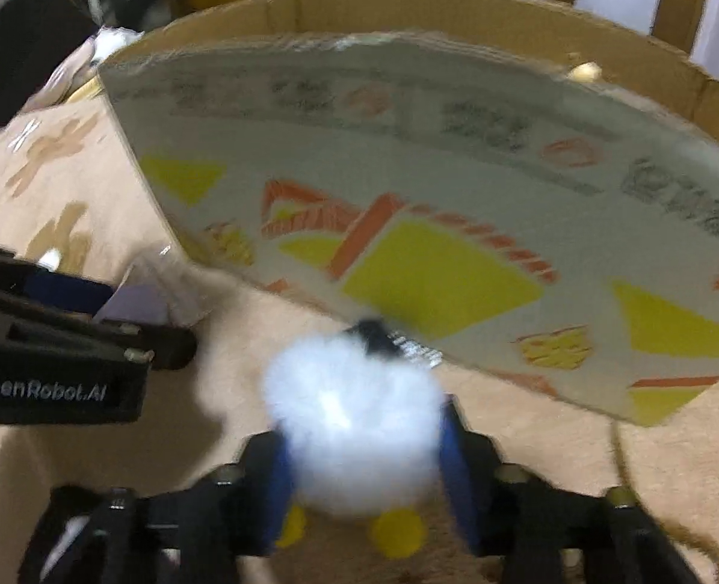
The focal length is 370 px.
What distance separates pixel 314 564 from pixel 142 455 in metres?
0.08

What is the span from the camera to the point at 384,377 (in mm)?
107

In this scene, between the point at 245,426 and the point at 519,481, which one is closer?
the point at 519,481

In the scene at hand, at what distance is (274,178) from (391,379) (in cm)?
6.7

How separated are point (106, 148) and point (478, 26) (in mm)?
328

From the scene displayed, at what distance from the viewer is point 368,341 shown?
0.387 feet

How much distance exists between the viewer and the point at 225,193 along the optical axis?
0.12 metres

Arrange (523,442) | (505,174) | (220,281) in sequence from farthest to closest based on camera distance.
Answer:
(220,281) → (523,442) → (505,174)

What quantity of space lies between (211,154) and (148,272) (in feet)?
0.32

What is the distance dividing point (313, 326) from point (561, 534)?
11.7 cm

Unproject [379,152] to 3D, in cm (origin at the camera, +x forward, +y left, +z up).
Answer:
(7.9, -0.4, 3.1)

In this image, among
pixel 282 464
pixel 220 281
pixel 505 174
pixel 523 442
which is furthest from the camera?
pixel 220 281

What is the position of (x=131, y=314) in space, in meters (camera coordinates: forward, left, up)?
(0.145, 0.103, -0.009)

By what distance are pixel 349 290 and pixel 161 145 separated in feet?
0.28

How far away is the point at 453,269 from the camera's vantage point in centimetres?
9.8

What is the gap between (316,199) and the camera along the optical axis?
0.331 feet

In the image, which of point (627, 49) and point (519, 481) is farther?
point (627, 49)

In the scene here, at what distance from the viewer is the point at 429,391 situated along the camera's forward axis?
0.11m

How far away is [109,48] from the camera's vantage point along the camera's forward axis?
63.3cm

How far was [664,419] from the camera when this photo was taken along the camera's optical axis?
9.9cm

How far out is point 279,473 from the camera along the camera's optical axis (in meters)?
0.09

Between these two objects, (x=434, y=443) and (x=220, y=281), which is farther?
(x=220, y=281)

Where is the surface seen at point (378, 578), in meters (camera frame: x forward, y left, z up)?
(0.090, -0.005, -0.089)
